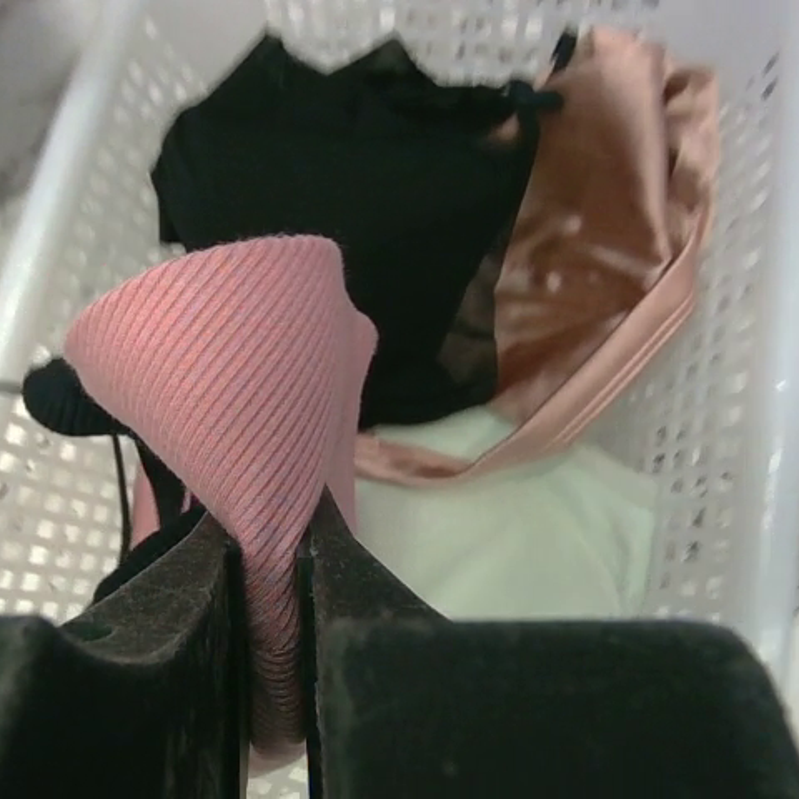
Q1. Which way, and how far, should the hand shift sideways to be centered on the white basket at (704, 425)? No need to be exact. Answer in a sentence.
A1. Measured left/right from the fingertips, the white basket at (704, 425) sits 13 cm right.

Q2. How much more must the gripper move forward for its fingers to be level with the white basket at (704, 425)? No need to be exact. Answer in a sentence.
A2. The white basket at (704, 425) lies ahead of the gripper tips, along the gripper axis, by 6 cm.

